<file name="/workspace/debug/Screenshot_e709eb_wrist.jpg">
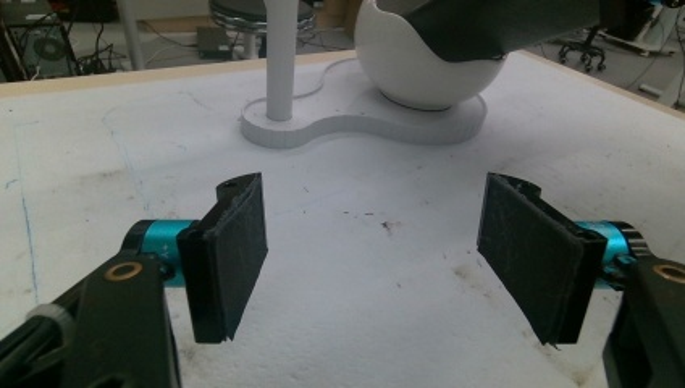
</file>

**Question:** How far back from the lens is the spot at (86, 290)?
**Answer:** 6 centimetres.

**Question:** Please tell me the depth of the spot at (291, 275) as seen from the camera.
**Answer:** 18 centimetres.

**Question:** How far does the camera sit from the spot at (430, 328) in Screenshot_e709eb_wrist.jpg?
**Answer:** 17 centimetres.

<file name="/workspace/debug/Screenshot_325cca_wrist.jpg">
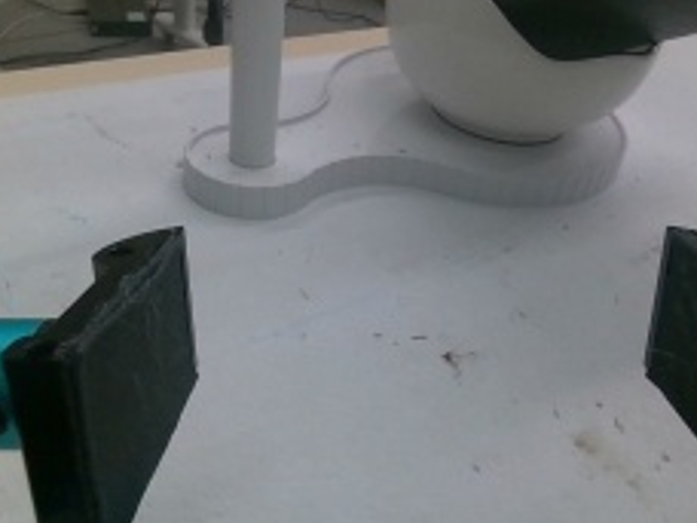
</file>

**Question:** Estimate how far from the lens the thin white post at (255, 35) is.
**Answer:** 26 centimetres.

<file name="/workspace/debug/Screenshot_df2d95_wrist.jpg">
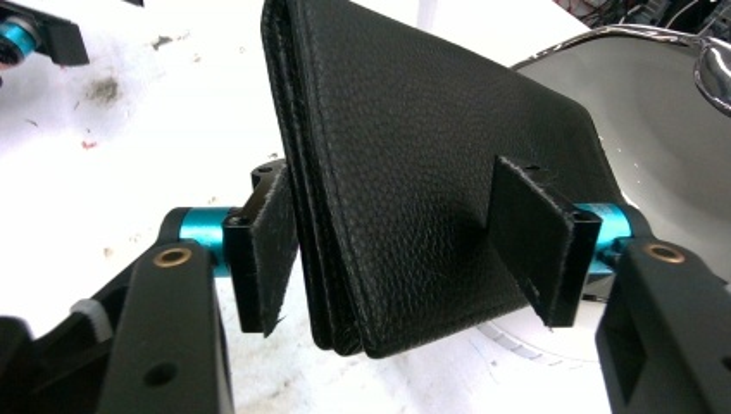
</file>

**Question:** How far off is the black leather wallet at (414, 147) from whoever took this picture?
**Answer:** 11 centimetres.

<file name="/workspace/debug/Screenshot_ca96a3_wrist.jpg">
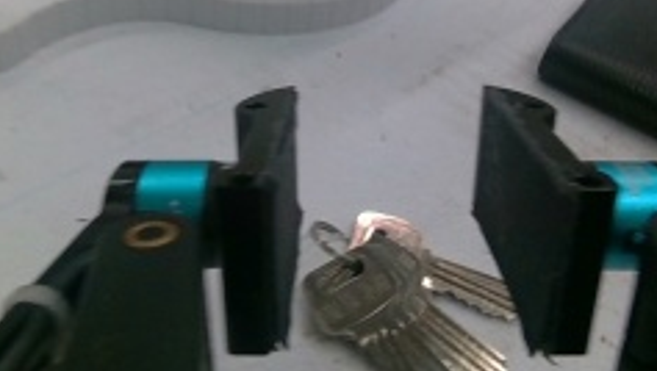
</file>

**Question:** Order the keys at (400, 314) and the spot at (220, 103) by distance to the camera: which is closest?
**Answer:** The keys at (400, 314).

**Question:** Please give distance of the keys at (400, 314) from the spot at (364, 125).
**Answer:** 8 centimetres.

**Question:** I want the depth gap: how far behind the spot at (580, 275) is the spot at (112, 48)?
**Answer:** 15 centimetres.

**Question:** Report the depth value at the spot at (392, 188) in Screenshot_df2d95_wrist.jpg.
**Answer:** 10 centimetres.

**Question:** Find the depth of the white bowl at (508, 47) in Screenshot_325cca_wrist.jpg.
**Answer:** 28 centimetres.

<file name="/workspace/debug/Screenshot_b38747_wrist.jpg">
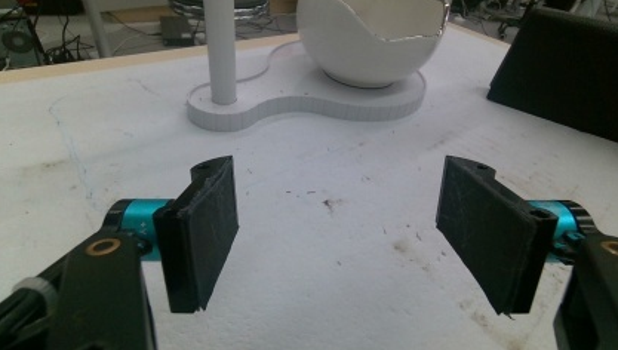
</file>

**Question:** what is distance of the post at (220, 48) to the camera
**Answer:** 23 centimetres.

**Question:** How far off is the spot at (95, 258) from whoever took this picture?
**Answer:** 6 centimetres.

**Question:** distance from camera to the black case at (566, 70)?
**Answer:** 31 centimetres.

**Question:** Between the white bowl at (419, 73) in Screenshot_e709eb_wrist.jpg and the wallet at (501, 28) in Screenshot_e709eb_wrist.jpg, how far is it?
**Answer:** 7 centimetres.

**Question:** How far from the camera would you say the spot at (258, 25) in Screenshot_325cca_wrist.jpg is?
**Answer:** 25 centimetres.

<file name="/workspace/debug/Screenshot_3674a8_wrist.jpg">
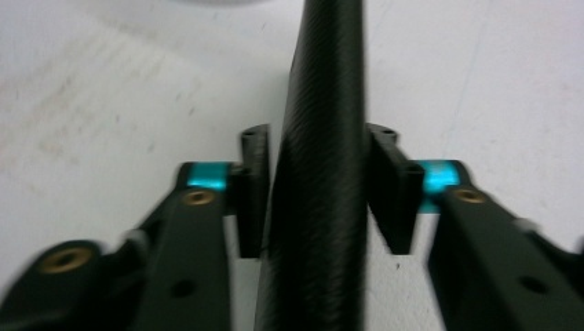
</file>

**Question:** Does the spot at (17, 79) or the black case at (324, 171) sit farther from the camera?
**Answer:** The spot at (17, 79).

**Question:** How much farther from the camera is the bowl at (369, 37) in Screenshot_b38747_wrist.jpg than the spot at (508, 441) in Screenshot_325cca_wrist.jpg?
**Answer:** 5 centimetres.

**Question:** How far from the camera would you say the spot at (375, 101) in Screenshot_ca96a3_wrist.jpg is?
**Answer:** 24 centimetres.

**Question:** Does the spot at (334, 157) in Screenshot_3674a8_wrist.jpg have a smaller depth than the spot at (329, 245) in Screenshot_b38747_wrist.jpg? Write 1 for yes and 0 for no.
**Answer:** 1

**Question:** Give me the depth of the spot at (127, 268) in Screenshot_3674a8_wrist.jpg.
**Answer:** 6 centimetres.

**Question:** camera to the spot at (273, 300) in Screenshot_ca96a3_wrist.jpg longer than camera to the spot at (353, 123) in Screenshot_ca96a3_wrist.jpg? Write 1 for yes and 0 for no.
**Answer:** 0

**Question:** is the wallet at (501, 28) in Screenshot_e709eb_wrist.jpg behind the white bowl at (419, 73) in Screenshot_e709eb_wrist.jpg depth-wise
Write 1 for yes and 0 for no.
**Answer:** 0

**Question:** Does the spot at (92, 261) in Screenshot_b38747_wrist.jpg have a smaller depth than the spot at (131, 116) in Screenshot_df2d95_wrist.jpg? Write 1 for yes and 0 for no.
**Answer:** 1

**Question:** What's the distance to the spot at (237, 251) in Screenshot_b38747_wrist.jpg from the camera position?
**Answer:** 17 centimetres.

